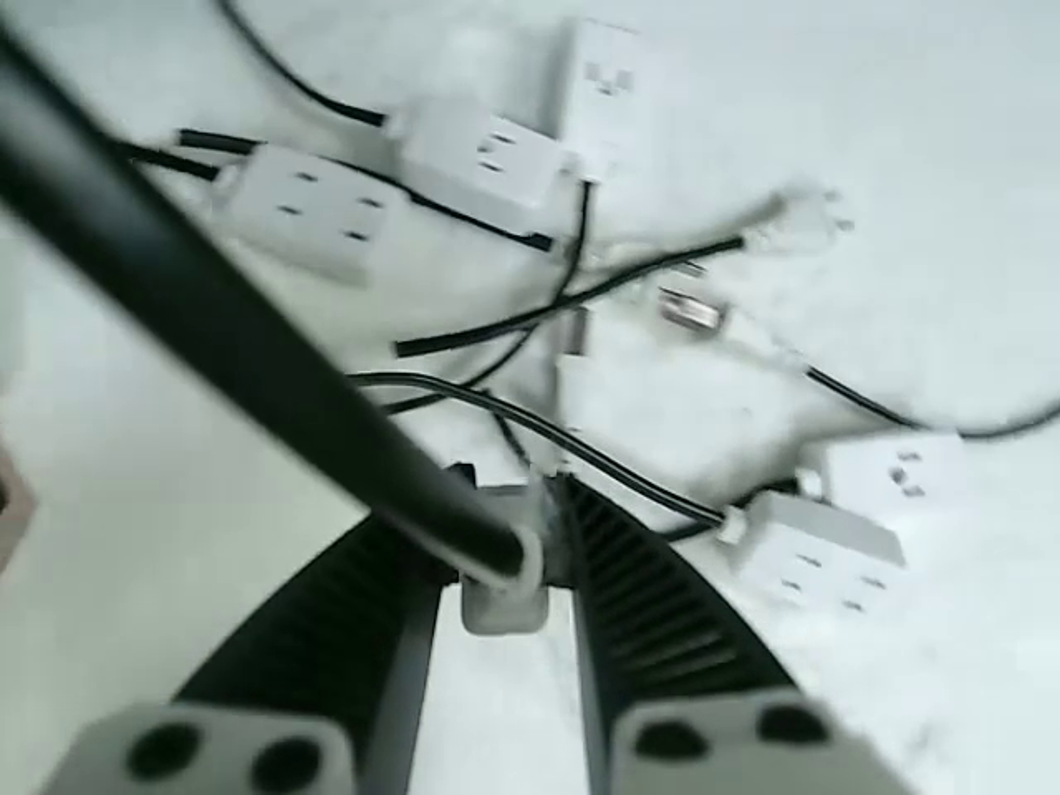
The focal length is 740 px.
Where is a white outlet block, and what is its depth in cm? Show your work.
Pixel: (605, 67)
Opposite edges: (564, 95), (639, 108)
Span in pixels = √((639 - 564)² + (108 - 95)²) = 76 px
Real span ≈ 2.6 cm
Distance from the camera = focal length × real span / span in pixels = 740 × 2.6 / 76 = 25.3 cm
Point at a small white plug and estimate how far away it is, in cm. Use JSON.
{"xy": [804, 224], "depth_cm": 26.8}
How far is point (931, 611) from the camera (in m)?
0.26
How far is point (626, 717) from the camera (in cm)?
7.8
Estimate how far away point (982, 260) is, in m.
0.29
